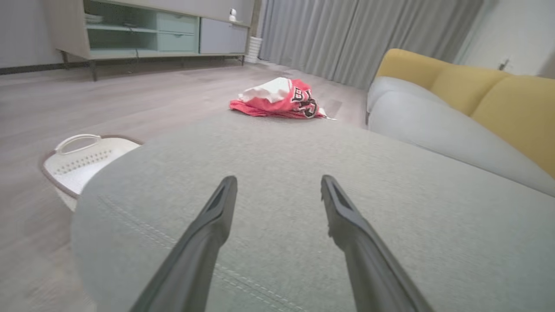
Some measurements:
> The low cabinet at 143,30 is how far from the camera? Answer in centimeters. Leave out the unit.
156.1
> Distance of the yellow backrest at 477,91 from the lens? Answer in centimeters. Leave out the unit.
140.8
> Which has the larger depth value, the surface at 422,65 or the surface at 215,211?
surface at 422,65
